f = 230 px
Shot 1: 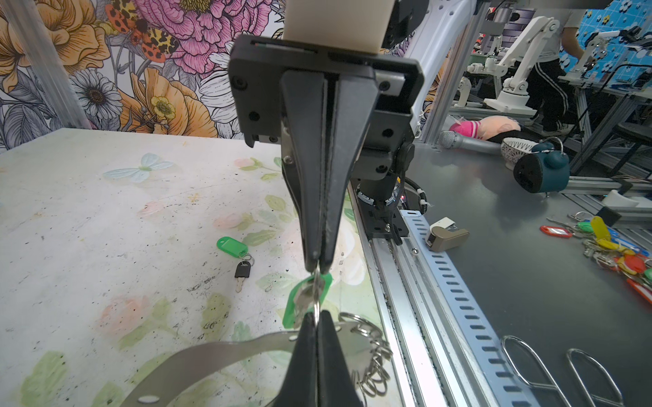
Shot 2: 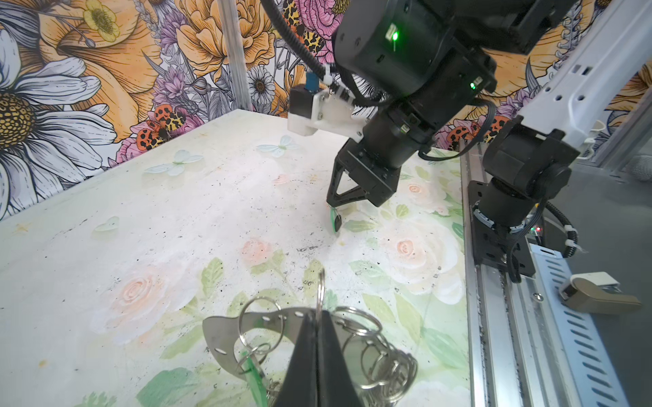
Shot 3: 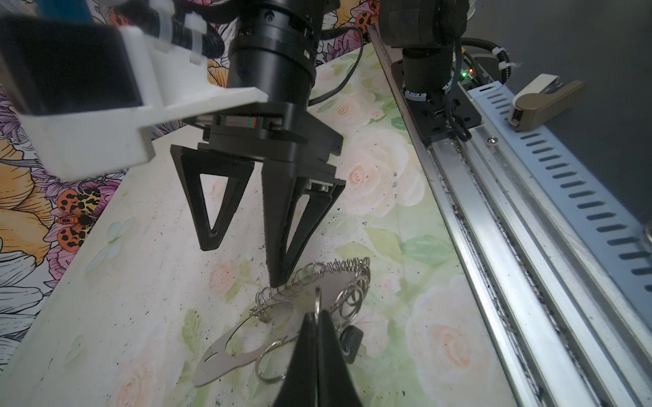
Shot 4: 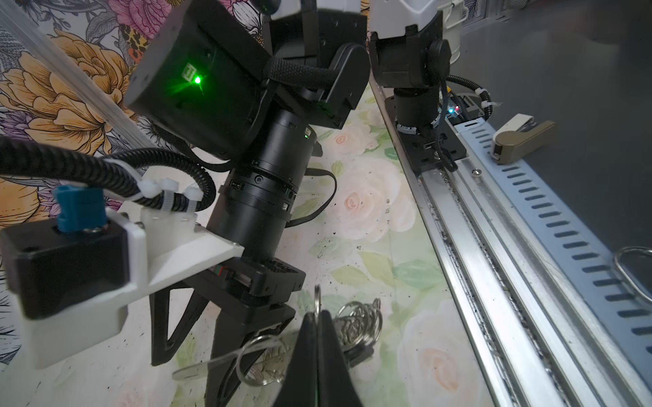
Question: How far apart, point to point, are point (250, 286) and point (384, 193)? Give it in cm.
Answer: around 23.7 cm

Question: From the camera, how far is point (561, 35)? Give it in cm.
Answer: around 39.6 cm

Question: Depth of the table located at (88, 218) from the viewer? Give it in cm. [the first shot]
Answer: around 35.2 cm

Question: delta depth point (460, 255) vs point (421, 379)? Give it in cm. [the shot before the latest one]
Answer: around 4.1 cm

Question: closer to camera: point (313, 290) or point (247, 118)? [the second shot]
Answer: point (313, 290)

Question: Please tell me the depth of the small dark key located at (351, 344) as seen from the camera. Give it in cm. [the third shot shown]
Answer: around 20.2 cm

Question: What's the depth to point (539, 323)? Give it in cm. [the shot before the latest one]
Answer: around 17.5 cm

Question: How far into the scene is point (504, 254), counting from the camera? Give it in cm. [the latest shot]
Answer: around 22.9 cm

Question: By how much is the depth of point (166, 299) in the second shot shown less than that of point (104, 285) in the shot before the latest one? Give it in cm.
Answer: 11.9 cm

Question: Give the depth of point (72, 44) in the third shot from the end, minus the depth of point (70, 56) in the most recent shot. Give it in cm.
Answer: -15.7 cm

